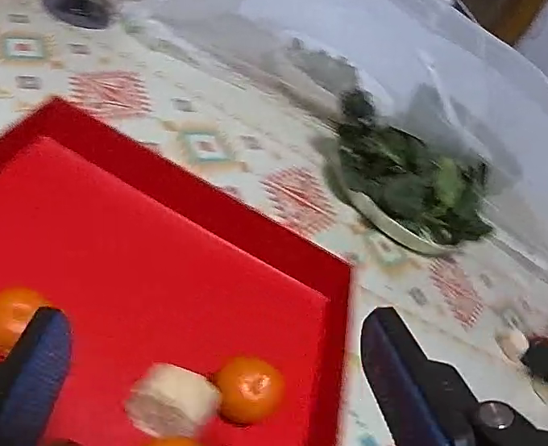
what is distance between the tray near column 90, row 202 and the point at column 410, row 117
I get 0.432 meters.
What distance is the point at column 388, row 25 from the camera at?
It's roughly 0.604 meters from the lens.
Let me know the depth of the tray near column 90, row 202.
I'd estimate 0.288 meters.
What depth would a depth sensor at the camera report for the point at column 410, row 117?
The point at column 410, row 117 sits about 0.592 meters away.
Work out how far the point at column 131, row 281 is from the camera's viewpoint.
The depth is 0.266 meters.
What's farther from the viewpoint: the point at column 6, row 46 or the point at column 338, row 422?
That would be the point at column 6, row 46.
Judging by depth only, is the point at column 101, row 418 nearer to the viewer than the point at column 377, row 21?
Yep
